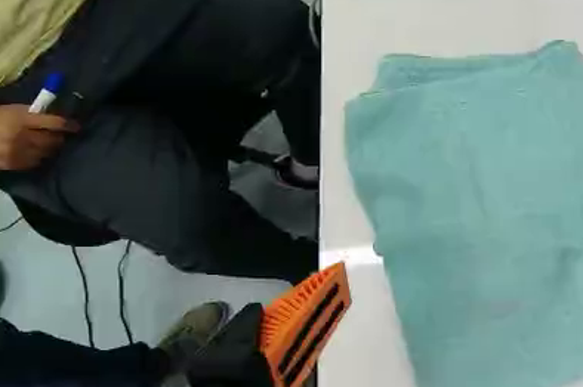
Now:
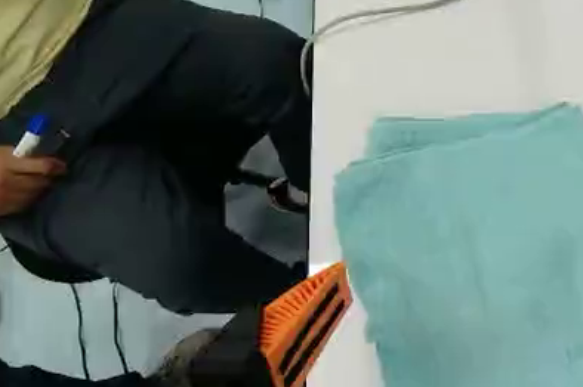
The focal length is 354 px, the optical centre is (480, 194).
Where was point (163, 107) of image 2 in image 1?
[172, 71]
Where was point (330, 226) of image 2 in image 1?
[340, 161]
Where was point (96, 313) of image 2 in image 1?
[101, 285]
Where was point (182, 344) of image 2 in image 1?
[188, 317]
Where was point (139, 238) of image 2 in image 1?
[150, 196]
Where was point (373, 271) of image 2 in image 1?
[382, 191]
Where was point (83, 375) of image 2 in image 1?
[88, 343]
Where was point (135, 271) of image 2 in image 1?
[145, 228]
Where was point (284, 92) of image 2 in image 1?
[290, 55]
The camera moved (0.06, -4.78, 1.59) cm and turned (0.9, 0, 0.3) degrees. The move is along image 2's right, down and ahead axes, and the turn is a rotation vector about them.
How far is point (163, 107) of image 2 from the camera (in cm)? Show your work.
Match in image 1: (172, 71)
Lens distortion: small
Corrected for the turn = (172, 71) rotated by (-0.9, 0, -0.3) degrees = (173, 79)
Disparity in y = 79 - 107 = -28 px
Pixels from centre = 79 - 194 = -115 px
Depth = (focal length · move down - pixels from centre · move ahead) / disparity = (354 · (-4.78) - (-115) · 1.59) / (-28) = (-1692.12 - (-182.85)) / (-28) = -1509.27 / (-28) = 53.9 cm
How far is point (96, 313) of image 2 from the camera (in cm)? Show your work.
Match in image 1: (101, 285)
Lens distortion: too large to triangulate
Estimated depth ≈ 103.1 cm
